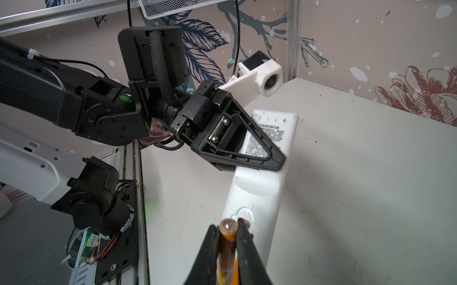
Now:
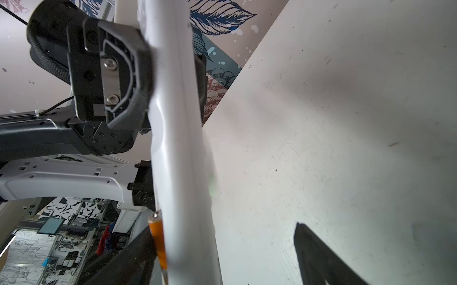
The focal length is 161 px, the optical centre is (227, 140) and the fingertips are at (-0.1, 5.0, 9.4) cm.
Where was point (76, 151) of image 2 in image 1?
[55, 118]
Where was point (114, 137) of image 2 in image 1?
[123, 130]
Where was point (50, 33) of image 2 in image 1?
[167, 48]
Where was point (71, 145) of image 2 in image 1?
[57, 110]
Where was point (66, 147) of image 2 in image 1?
[42, 108]
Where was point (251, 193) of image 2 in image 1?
[204, 225]
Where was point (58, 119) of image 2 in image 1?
[66, 79]
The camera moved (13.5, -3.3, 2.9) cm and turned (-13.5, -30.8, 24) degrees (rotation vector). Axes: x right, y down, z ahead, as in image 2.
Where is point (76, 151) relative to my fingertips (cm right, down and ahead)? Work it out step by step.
In image 1: (55, 118)
Lens distortion: small
Corrected for the turn = (55, 118) rotated by (13.5, 30.8, -24) degrees = (176, 128)
Shift in x = 176 - 76 = 100 px
Pixels from centre = 176 - 227 = -51 px
Depth = (focal length × move right - pixels from centre × move ahead) / shift = (161 × 13.5 - (-51) × 2.9) / 100 = (2173.5 - (-147.9)) / 100 = 2321.4 / 100 = 23.2 cm
Right of the camera = (x - centre x) × depth / focal length = (76 - 227) × 23.2 / 161 = -21.8 cm
Down from the camera = (y - centre y) × depth / focal length = (151 - 140) × 23.2 / 161 = 1.6 cm
Offset = (right, down, depth) - fingertips = (-21.8, 1.6, 23.2) - (-0.1, 5.0, 9.4) = (-21.7, -3.4, 13.8) cm
Is that point where the fingertips would close? no
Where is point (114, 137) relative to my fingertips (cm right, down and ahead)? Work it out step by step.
In image 1: (123, 130)
Lens distortion: small
Corrected for the turn = (123, 130) rotated by (13.5, 30.8, -24) degrees = (215, 117)
Shift in x = 215 - 114 = 101 px
Pixels from centre = 215 - 227 = -12 px
Depth = (focal length × move right - pixels from centre × move ahead) / shift = (161 × 13.5 - (-12) × 2.9) / 101 = (2173.5 - (-34.8)) / 101 = 2208.3 / 101 = 21.9 cm
Right of the camera = (x - centre x) × depth / focal length = (114 - 227) × 21.9 / 161 = -15.4 cm
Down from the camera = (y - centre y) × depth / focal length = (137 - 140) × 21.9 / 161 = -0.4 cm
Offset = (right, down, depth) - fingertips = (-15.4, -0.4, 21.9) - (-0.1, 5.0, 9.4) = (-15.3, -5.4, 12.5) cm
Is that point where the fingertips would close? no
